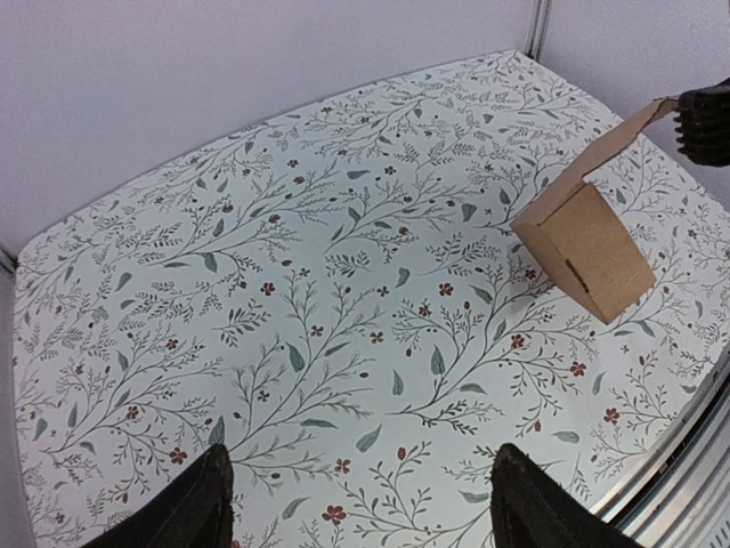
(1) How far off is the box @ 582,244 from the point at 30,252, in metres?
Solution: 0.765 m
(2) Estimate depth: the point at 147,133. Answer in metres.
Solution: 0.531 m
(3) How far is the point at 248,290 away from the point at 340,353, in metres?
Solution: 0.133 m
